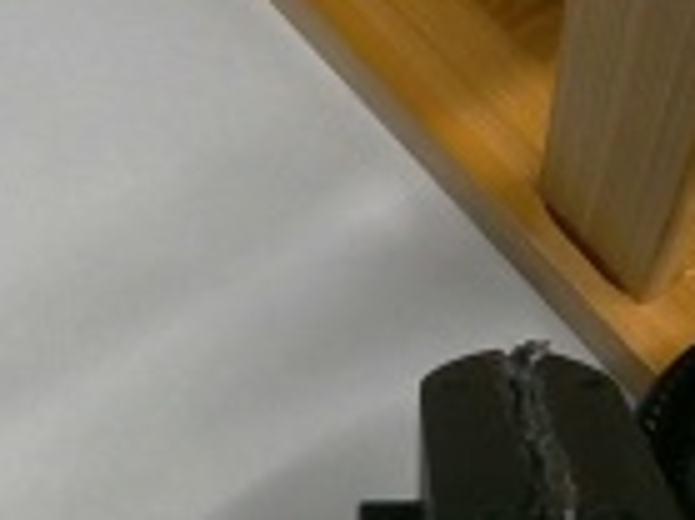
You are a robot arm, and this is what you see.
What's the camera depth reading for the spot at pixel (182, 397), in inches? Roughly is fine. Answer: 6 inches
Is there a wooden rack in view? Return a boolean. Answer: True
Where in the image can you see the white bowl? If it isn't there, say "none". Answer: none
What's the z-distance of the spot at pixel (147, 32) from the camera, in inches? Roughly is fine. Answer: 7 inches
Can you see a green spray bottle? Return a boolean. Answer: False
